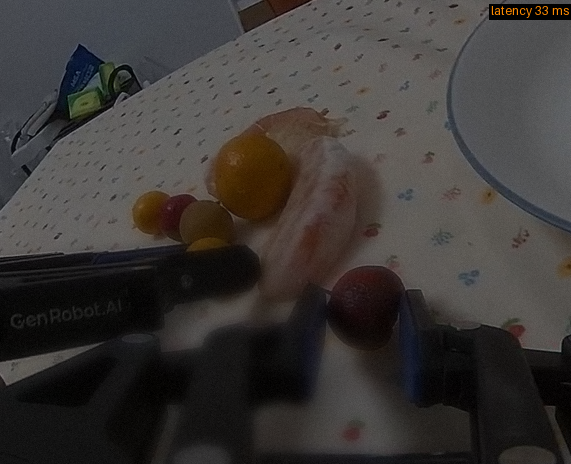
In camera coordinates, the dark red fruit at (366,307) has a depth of 13.6 cm.
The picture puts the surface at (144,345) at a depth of 9.3 cm.
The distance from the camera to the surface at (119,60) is 203.3 cm.
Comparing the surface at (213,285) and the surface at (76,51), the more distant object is the surface at (76,51).
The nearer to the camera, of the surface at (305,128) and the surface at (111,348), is the surface at (111,348).
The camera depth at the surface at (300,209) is 22.0 cm.
